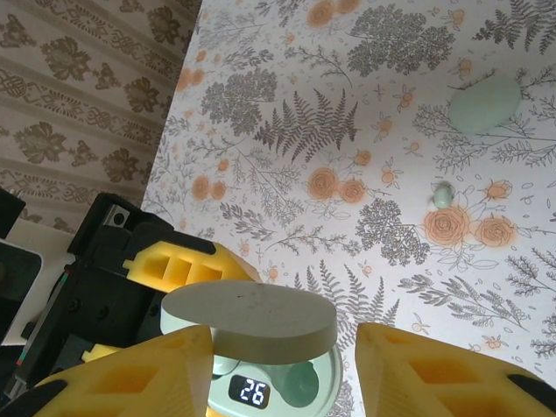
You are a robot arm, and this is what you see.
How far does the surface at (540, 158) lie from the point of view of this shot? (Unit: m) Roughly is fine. 0.30 metres
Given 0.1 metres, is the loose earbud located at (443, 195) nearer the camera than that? no
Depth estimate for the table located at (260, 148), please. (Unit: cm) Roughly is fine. 49 centimetres
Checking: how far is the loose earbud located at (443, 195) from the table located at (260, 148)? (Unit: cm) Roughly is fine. 26 centimetres
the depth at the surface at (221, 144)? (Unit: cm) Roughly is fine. 53 centimetres
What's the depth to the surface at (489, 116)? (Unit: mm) 311 millimetres
